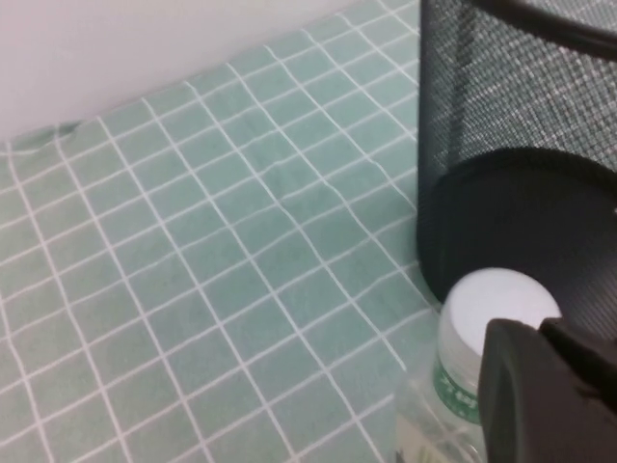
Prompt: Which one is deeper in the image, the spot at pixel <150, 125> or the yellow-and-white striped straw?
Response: No yellow-and-white striped straw in view, so I can't say.

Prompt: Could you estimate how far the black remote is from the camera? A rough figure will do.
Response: I'd need a view that shows the black remote, and this one doesn't.

